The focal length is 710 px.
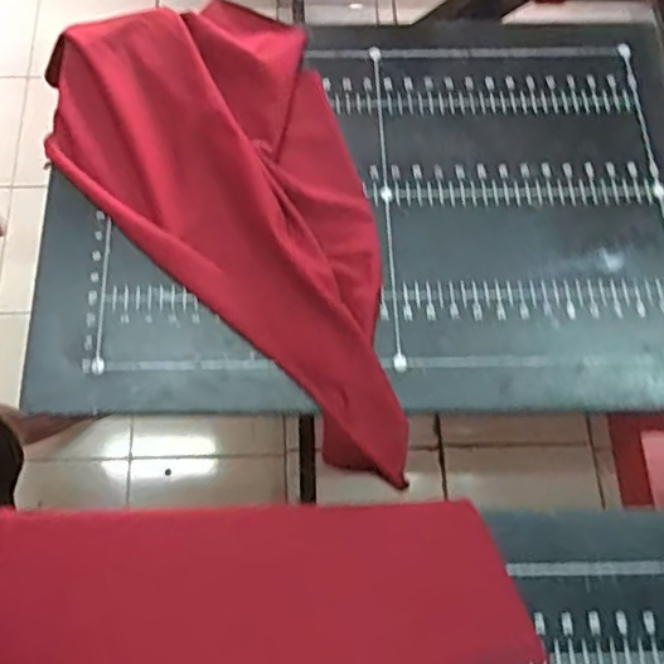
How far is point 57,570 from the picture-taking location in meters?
0.549

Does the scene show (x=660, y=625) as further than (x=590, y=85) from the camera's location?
No

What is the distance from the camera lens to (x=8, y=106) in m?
1.731

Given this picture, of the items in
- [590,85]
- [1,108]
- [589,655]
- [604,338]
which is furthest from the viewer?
[1,108]

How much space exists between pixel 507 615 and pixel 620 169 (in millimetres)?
407

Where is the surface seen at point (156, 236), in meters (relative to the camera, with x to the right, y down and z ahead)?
(-0.156, -0.087, 0.612)

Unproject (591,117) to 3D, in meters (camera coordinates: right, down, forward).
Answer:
(0.250, -0.210, 0.687)

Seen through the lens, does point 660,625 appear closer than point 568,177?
Yes

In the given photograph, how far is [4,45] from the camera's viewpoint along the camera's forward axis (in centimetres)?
179.8

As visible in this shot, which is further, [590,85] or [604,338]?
[590,85]

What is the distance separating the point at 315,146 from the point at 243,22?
17.1cm

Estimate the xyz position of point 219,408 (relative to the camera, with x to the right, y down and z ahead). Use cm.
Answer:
(-9.3, 6.1, 58.0)

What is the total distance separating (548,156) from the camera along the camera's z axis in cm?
67.0

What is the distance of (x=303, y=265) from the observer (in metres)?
0.584

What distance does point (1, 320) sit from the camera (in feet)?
5.037

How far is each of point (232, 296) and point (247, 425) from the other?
0.897m

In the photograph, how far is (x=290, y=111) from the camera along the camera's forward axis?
0.653 meters

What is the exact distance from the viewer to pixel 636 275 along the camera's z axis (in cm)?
64.4

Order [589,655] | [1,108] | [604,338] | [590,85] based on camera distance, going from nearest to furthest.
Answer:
[589,655], [604,338], [590,85], [1,108]

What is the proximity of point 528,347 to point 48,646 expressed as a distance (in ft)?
1.461

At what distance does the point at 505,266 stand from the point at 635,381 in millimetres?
141

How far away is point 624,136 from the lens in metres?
0.682

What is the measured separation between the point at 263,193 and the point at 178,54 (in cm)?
16.8
